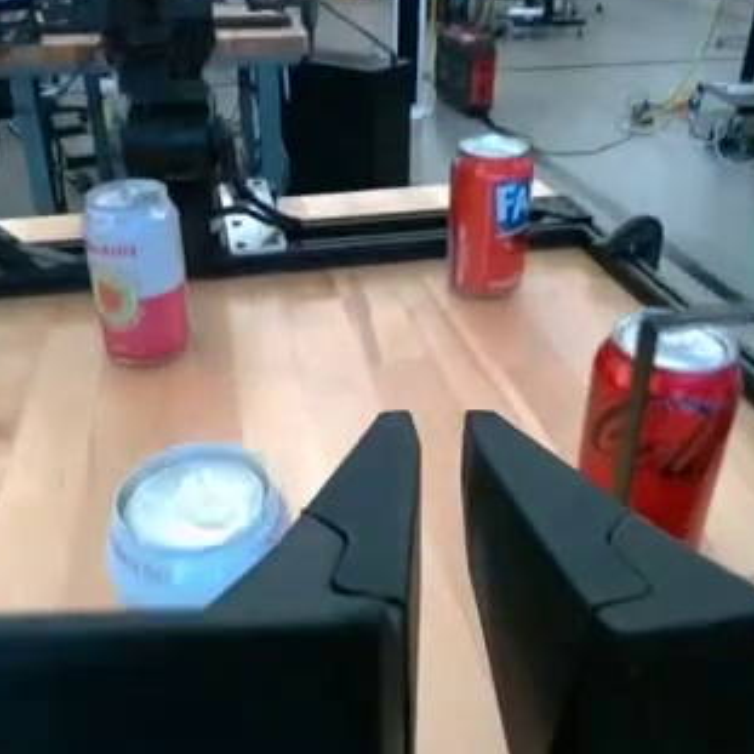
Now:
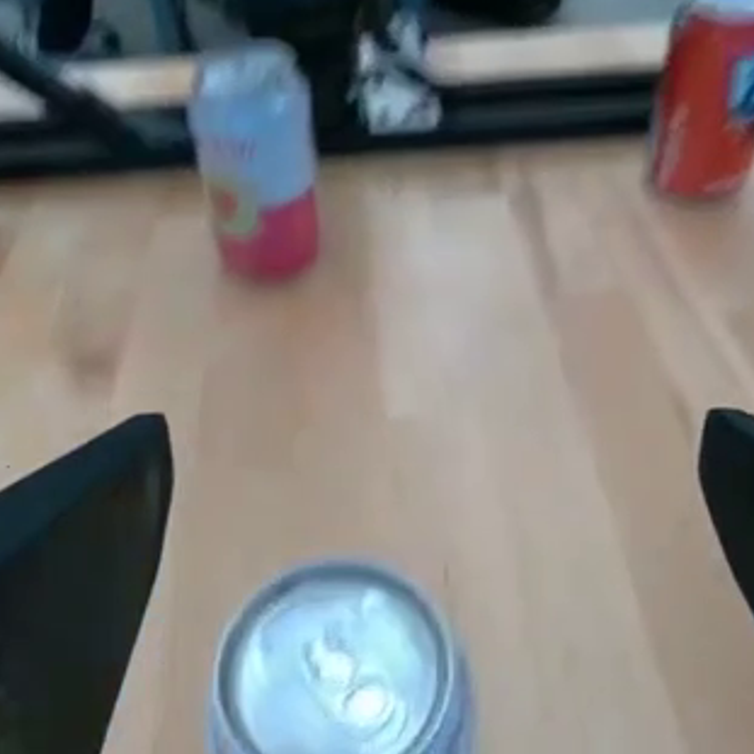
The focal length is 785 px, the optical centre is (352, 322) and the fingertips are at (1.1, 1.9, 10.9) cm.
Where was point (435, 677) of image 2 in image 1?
[261, 494]
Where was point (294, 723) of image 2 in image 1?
[169, 525]
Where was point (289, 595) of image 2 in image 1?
[167, 468]
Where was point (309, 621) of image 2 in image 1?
[179, 477]
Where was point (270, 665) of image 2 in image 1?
[152, 499]
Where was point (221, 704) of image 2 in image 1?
[119, 519]
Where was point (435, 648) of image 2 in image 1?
[261, 483]
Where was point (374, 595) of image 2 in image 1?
[223, 465]
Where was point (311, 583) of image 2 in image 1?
[182, 461]
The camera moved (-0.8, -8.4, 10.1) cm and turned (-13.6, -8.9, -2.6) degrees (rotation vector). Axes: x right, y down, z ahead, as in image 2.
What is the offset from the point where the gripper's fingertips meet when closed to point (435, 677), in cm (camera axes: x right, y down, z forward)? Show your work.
Match in image 1: (261, 494)
Lens distortion: small
With the camera's turn undone = (261, 494) rotated by (13.6, 8.9, 2.6) degrees = (381, 303)
Shift in y = 303 - 677 = -374 px
Pixels from centre = 303 - 322 = -19 px
Depth = (focal length * move down - pixels from centre * move ahead) / shift = (785 * (-8.4) - (-19) * 10.1) / (-374) = (-6594 - (-191.9)) / (-374) = -6402.1 / (-374) = 17.1 cm
Right of the camera = (x - centre x) * depth / focal length = (435 - 352) * 17.1 / 785 = 1.8 cm
Down from the camera = (y - centre y) * depth / focal length = (677 - 322) * 17.1 / 785 = 7.7 cm
From the fingertips = (right, down, depth) - fingertips = (1.8, 7.7, 17.1) - (1.1, 1.9, 10.9) = (0.7, 5.8, 6.2) cm
Is that point where the fingertips would close? no
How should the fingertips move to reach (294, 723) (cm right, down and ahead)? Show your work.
Match in image 1: (169, 525)
Lens distortion: small
With the camera's turn undone = (169, 525) rotated by (13.6, 8.9, 2.6) degrees = (294, 326)
Shift in y = 326 - 723 = -397 px
Pixels from centre = 326 - 322 = 4 px
Depth = (focal length * move down - pixels from centre * move ahead) / shift = (785 * (-8.4) - 4 * 10.1) / (-397) = (-6594 - 40.4) / (-397) = -6634.4 / (-397) = 16.7 cm
Right of the camera = (x - centre x) * depth / focal length = (294 - 352) * 16.7 / 785 = -1.2 cm
Down from the camera = (y - centre y) * depth / focal length = (723 - 322) * 16.7 / 785 = 8.5 cm
From the fingertips = (right, down, depth) - fingertips = (-1.2, 8.5, 16.7) - (1.1, 1.9, 10.9) = (-2.3, 6.6, 5.8) cm
Is that point where the fingertips would close? no
